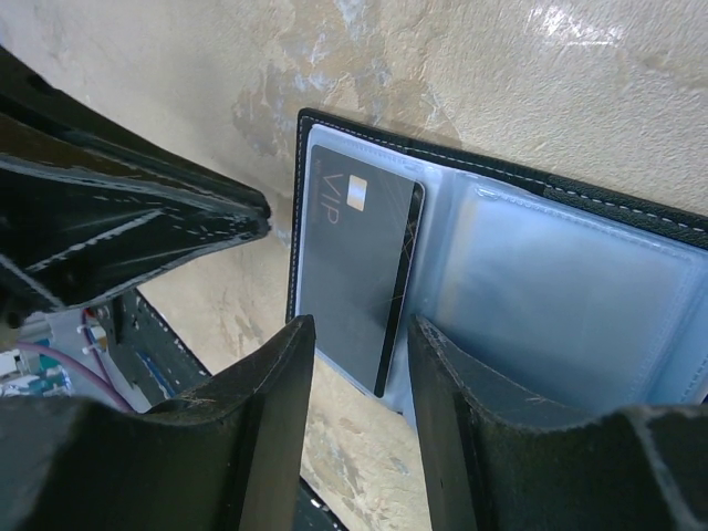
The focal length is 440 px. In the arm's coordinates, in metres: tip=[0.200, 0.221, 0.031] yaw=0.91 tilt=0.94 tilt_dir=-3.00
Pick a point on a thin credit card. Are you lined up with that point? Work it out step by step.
Thin credit card: at (362, 209)
Spot straight below the gripper: (380, 316)
Gap right in the image ≈ -0.007 m
Gap up in the image ≈ 0.037 m
Image right, in the arm's axes = (cos(yaw), sin(yaw)) = (cos(0.91), sin(0.91)) = (0.614, 0.790)
Image up, in the arm's axes = (-sin(yaw), cos(yaw)) = (-0.790, 0.614)
Move = gap right × image right + gap up × image up = -0.007 × (0.614, 0.790) + 0.037 × (-0.790, 0.614) = (-0.034, 0.017) m
Goal = tip + move = (0.200, 0.221) + (-0.034, 0.017) = (0.166, 0.238) m
Length of the move = √((-0.034)² + 0.017²) = 0.038 m
Lined up (within 0.02 m)? 0.038 ≥ 0.02, so no
